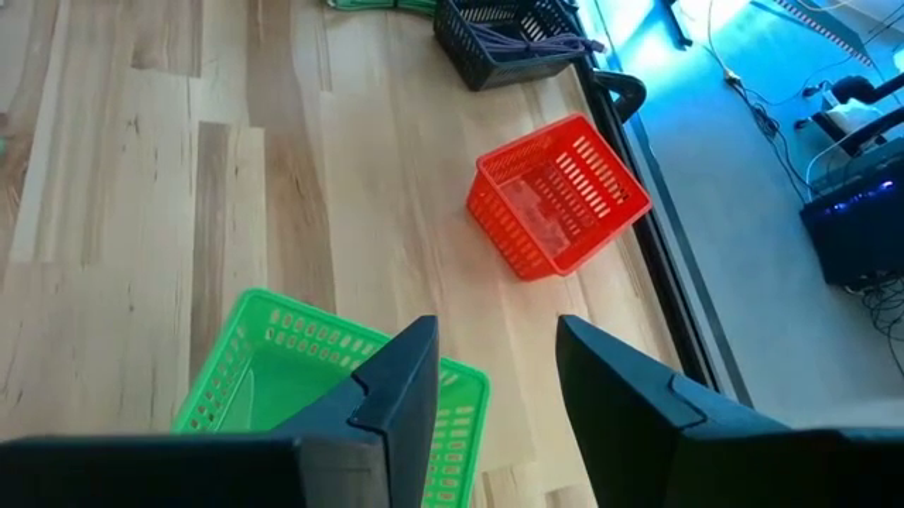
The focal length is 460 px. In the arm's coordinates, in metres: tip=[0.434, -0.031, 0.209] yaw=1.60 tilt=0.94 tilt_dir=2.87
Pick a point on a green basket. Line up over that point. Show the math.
Green basket: pixel (283, 367)
Where the gripper would land: (344, 446)
Offset right in the picture: about -0.044 m
Offset up in the picture: about 0.042 m
Picture right, in the arm's axes = (cos(yaw), sin(yaw)) = (cos(1.60), sin(1.60)) = (-0.029, 1.000)
Picture up, in the arm's axes = (-sin(yaw), cos(yaw)) = (-1.000, -0.029)
Move = offset right * picture right + offset up * picture up = -0.044 * (-0.029, 1.000) + 0.042 * (-1.000, -0.029) = (-0.041, -0.045) m
Target = tip + move = (0.434, -0.031) + (-0.041, -0.045) = (0.393, -0.076) m
Distance to move = sqrt((-0.041)^2 + (-0.045)^2) = 0.061 m
Already lined up (within 0.02 m)? 0.061 >= 0.02, so no
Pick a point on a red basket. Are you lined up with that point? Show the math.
Red basket: pixel (558, 198)
Where the gripper would land: (344, 446)
Offset right in the picture: about 0.182 m
Offset up in the picture: about 0.242 m
Picture right, in the arm's axes = (cos(yaw), sin(yaw)) = (cos(1.60), sin(1.60)) = (-0.029, 1.000)
Picture up, in the arm's axes = (-sin(yaw), cos(yaw)) = (-1.000, -0.029)
Move = offset right * picture right + offset up * picture up = 0.182 * (-0.029, 1.000) + 0.242 * (-1.000, -0.029) = (-0.247, 0.175) m
Target = tip + move = (0.434, -0.031) + (-0.247, 0.175) = (0.187, 0.144) m
Distance to move = sqrt((-0.247)^2 + 0.175^2) = 0.303 m
Lined up (within 0.02 m)? 0.303 >= 0.02, so no
